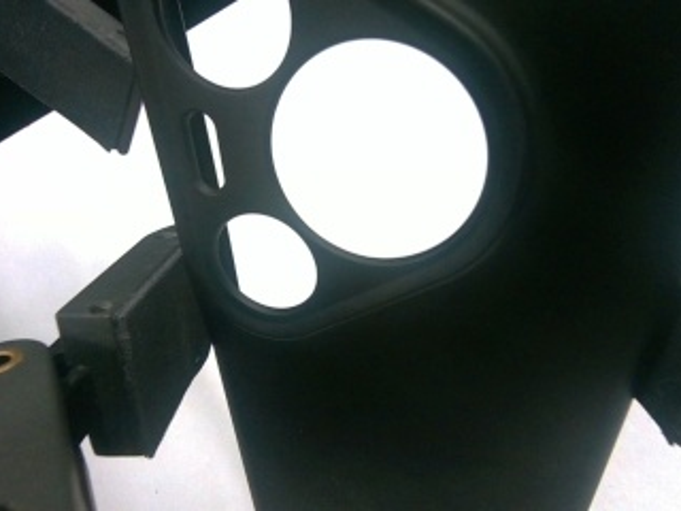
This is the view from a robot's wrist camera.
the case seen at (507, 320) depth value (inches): 3.0
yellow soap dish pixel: no yellow soap dish visible
